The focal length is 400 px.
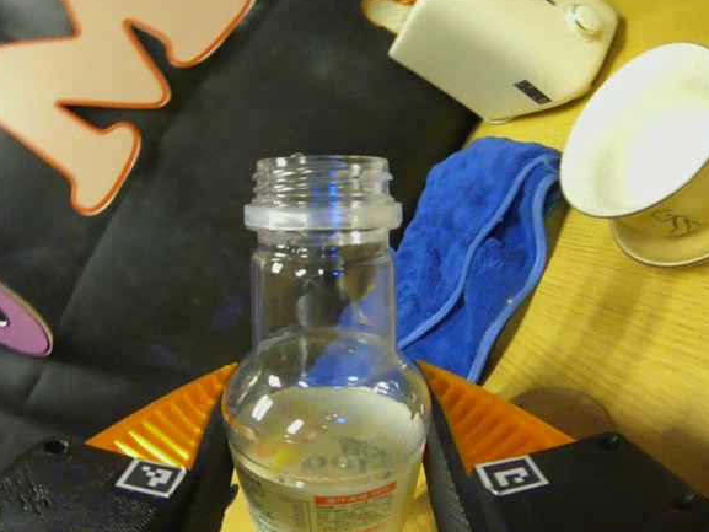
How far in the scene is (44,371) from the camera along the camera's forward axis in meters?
0.43

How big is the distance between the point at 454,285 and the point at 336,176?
20.8cm

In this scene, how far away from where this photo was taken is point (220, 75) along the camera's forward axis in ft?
1.20

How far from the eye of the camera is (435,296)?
28.9cm

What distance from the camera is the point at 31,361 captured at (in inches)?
16.58

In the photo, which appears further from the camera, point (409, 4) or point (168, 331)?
point (168, 331)

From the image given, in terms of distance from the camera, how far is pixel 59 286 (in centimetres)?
39.4

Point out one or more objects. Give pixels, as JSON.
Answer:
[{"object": "open cream ceramic teacup", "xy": [654, 143]}]

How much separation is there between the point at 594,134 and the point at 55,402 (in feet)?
2.32

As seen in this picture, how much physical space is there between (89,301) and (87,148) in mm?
215

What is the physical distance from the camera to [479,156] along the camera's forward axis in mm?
300

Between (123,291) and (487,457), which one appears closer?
(487,457)

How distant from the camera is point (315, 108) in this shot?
0.40 m

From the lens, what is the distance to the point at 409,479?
9.7cm

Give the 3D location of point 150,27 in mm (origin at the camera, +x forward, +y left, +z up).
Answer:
(325, 234, 301)

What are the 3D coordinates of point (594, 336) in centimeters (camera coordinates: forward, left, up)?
(16.4, -11.5, -4.3)

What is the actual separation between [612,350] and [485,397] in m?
0.08
